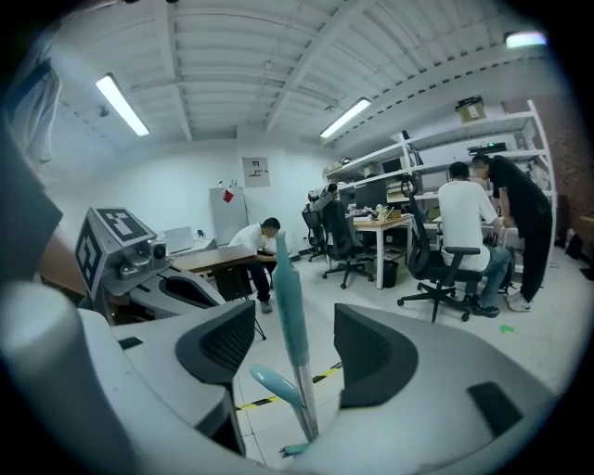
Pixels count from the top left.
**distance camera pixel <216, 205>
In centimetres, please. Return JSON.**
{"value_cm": 189}

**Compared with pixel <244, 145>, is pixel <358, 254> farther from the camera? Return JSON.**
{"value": false}

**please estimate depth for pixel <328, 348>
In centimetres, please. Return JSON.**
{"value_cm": 84}

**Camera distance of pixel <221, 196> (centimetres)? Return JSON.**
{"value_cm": 192}

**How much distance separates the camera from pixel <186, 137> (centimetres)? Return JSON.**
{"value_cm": 200}

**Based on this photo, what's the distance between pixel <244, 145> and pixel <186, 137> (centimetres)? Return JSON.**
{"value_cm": 120}

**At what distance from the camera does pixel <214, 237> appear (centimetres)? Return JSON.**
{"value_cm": 195}

